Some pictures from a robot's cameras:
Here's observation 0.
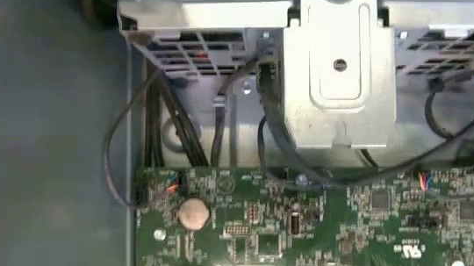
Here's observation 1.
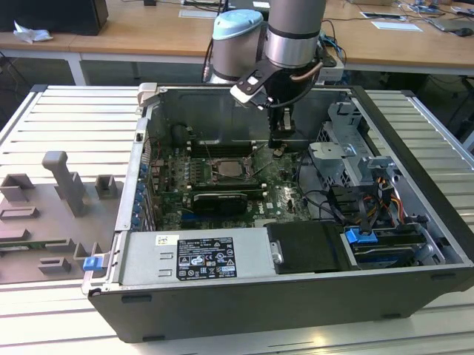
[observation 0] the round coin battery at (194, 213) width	2.0 centimetres
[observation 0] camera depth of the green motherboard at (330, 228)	22.9 centimetres
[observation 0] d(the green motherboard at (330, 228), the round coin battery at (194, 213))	8.9 centimetres
